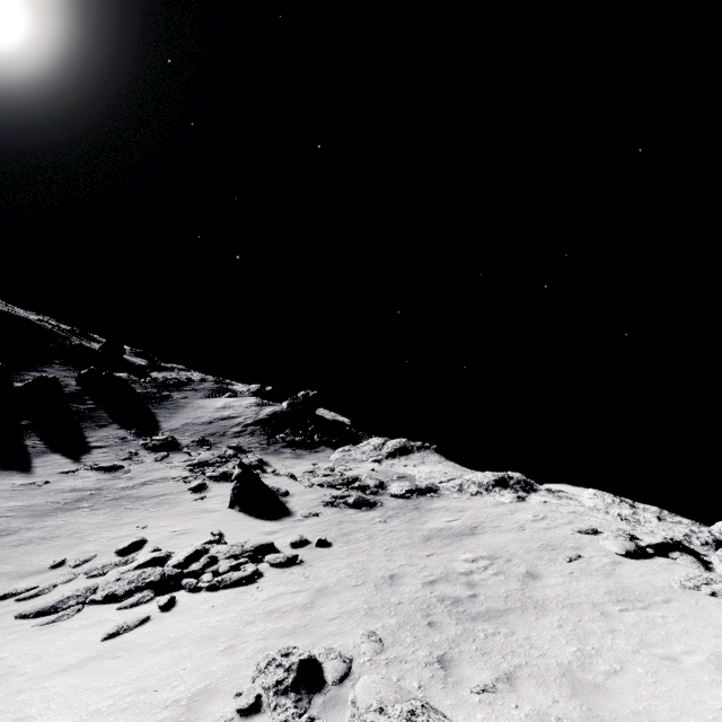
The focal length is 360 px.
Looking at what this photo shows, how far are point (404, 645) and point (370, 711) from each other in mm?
2128

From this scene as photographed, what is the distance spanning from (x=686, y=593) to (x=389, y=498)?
13169 mm

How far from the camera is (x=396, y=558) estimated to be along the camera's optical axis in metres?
12.3

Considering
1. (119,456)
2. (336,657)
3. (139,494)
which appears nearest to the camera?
(336,657)

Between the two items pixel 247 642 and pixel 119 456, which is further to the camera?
pixel 119 456

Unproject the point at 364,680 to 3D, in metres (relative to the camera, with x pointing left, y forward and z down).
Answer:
(-0.07, 6.10, 5.40)

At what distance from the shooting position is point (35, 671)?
7309 millimetres

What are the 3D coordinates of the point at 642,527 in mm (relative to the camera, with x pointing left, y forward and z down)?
(-12853, 16484, 7598)

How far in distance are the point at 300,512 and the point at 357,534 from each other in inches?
150

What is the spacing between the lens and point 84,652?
7863mm

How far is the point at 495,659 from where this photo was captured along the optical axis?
6.99 m

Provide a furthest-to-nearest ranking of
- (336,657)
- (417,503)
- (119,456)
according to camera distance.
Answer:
(119,456)
(417,503)
(336,657)

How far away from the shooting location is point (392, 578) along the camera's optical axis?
10727mm

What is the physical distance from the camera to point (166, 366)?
5628cm

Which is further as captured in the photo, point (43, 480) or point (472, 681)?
point (43, 480)

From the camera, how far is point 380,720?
522 centimetres

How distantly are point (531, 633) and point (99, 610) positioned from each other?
438 inches

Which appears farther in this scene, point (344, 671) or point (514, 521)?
point (514, 521)

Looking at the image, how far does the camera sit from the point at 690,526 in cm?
1603

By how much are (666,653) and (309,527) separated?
12.2m

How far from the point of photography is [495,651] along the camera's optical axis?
7250mm

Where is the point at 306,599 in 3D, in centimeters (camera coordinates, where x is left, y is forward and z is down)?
(144, 948, 627)

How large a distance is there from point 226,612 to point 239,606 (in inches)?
14.2
